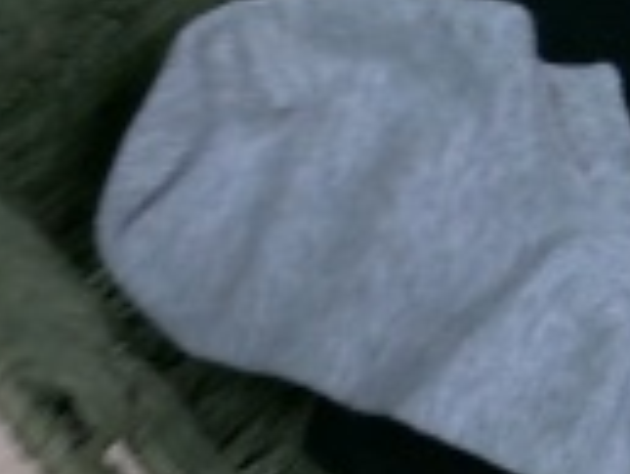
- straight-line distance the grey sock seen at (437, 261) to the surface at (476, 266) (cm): 0.7
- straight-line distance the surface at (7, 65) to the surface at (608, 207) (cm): 13.3
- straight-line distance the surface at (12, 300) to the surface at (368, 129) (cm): 7.2
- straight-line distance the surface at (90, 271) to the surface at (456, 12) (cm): 10.9
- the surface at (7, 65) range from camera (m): 0.239
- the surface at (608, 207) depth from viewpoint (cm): 20.2
